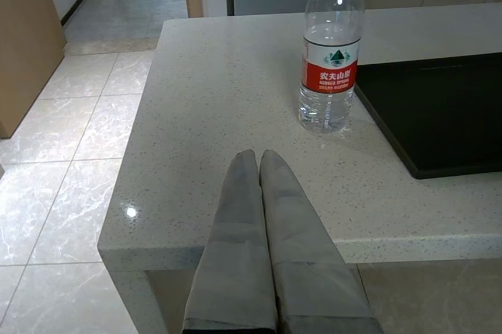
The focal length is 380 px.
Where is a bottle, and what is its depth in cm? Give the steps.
Location: (335, 9)
Edges: (304, 48), (358, 52)
Size in pixels = sqrt((358 - 304)**2 + (52 - 48)**2) = 54 px
True size ~ 6.2 cm
Depth = focal length * true size / size in pixels = 380 * 6.2 / 54 = 43.6 cm
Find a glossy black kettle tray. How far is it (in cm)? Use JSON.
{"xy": [462, 128], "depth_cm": 49.7}
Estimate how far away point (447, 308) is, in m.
1.158
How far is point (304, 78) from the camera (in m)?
0.480
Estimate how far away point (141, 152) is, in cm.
50.8
